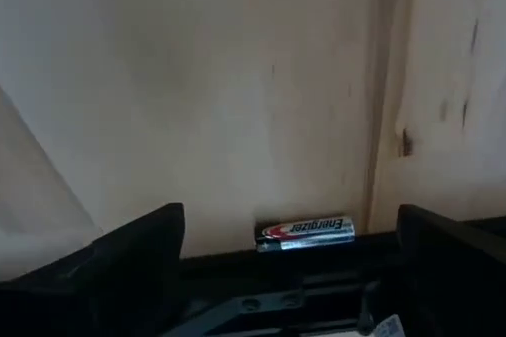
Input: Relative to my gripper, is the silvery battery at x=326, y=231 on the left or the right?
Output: Should be right.
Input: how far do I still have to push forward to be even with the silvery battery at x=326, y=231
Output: Roughly 4.4 centimetres ahead of the tips.
